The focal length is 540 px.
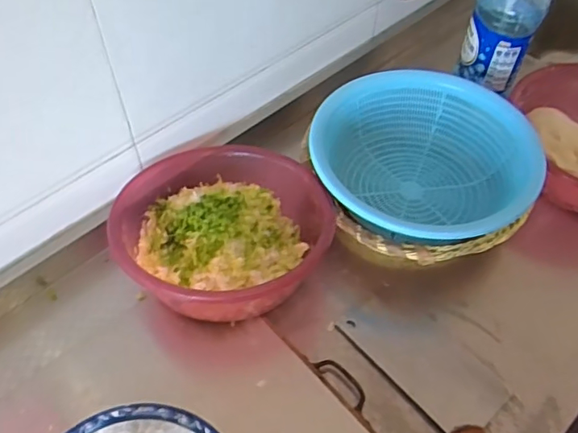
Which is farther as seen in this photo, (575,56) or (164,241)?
(575,56)

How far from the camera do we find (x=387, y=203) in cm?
72.6

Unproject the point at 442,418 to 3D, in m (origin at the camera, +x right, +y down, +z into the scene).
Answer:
(0.160, 0.212, 0.566)

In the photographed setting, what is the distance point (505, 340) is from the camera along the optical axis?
24.75 inches

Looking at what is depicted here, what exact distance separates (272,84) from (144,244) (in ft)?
1.023

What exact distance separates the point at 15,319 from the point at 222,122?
1.176ft

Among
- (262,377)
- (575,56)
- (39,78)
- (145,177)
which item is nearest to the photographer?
(39,78)

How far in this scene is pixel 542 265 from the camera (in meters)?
0.724

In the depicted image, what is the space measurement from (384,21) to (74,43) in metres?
0.531

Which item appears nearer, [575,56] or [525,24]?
[525,24]

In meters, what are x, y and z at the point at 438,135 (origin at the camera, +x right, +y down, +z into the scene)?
(0.218, -0.118, 0.788)

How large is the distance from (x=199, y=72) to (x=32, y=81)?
0.229 m

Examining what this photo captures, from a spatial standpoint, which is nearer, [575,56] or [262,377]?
[262,377]

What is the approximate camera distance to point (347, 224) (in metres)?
0.634

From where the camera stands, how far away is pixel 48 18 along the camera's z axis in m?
0.486

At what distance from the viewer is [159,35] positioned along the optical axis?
612mm

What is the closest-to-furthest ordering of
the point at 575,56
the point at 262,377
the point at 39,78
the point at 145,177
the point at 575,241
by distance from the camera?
1. the point at 39,78
2. the point at 262,377
3. the point at 145,177
4. the point at 575,241
5. the point at 575,56

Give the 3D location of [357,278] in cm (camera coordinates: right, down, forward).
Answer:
(8.6, 7.7, 67.8)

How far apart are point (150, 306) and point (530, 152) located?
498mm

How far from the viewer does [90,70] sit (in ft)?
1.791

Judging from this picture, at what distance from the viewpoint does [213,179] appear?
717mm

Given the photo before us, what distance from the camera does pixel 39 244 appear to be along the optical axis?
2.145 ft

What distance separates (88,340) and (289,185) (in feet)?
0.993
